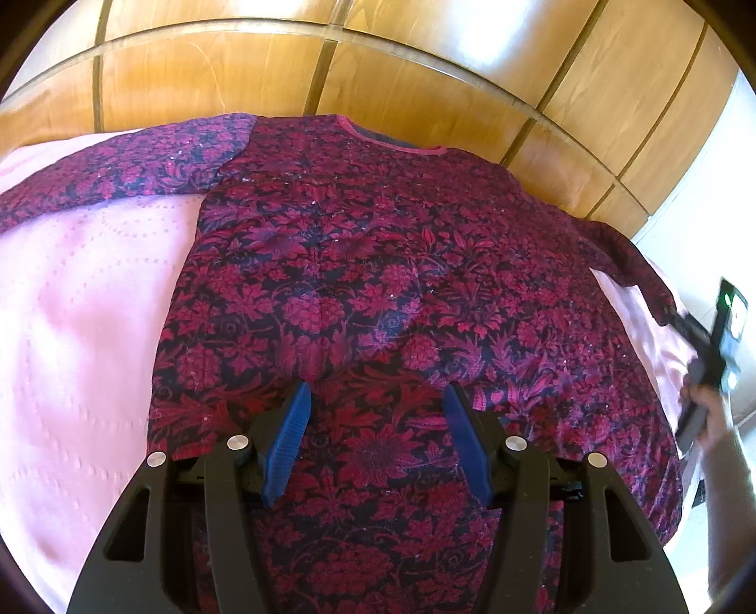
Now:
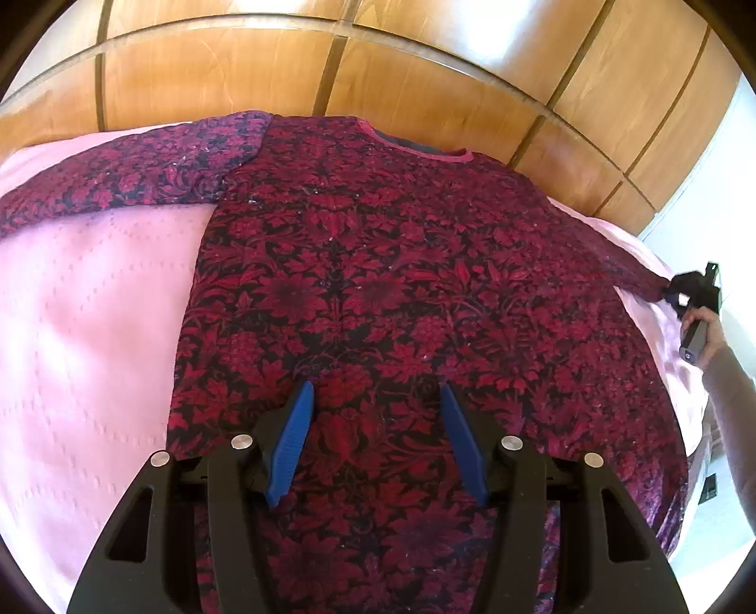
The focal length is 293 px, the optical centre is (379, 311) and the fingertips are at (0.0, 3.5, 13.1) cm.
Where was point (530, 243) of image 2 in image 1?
[497, 221]
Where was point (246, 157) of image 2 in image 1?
[236, 151]
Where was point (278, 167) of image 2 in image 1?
[265, 159]
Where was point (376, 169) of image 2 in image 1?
[353, 161]
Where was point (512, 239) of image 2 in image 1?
[479, 216]
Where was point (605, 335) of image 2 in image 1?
[575, 306]
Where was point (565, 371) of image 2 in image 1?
[528, 328]
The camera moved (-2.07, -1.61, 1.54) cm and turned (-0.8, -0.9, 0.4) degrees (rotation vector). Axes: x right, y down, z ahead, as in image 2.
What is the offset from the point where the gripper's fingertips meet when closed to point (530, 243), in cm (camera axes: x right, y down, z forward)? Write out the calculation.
In image 1: (497, 221)
Lens distortion: too large to triangulate
Estimated depth ≈ 23.1 cm
Right of the camera ≈ 13.5 cm
Down from the camera ≈ -6.1 cm
From the fingertips = (right, down, depth) - fingertips = (13.5, -6.1, 23.1) - (0.0, 3.5, 13.1) = (13.5, -9.6, 10.0) cm
Is that point where the fingertips would close? no
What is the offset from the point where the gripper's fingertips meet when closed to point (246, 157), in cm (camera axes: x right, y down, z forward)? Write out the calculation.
In image 1: (236, 151)
Lens distortion: too large to triangulate
Estimated depth ≈ 18.8 cm
Right of the camera ≈ -10.4 cm
Down from the camera ≈ -12.0 cm
From the fingertips = (right, down, depth) - fingertips = (-10.4, -12.0, 18.8) - (0.0, 3.5, 13.1) = (-10.4, -15.5, 5.7) cm
Is that point where the fingertips would close? no
